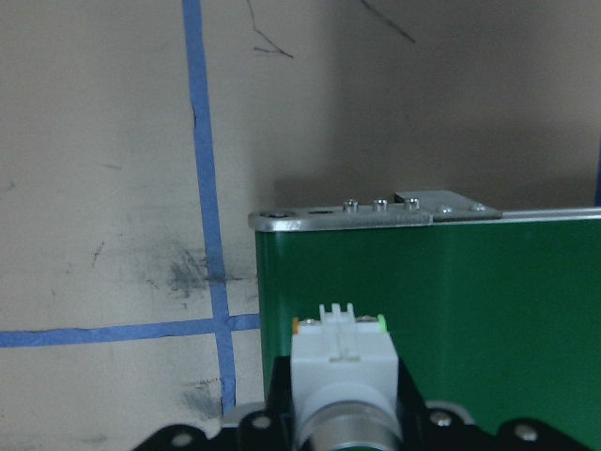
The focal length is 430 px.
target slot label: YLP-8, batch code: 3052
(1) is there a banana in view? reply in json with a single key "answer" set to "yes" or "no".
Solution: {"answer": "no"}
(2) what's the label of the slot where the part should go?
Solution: the part should go in the slot labelled YLP-8.
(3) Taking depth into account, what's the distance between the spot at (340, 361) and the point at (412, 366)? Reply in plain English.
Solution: About 106 mm.
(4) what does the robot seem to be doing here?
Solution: it seems to be holding a small white part over a green panel with a metal edge, maybe to place or fit it there.
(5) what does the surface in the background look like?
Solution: it's a scuffed, pale surface with strips of blue tape on it.
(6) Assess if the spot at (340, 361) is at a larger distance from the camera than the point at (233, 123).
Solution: Nope
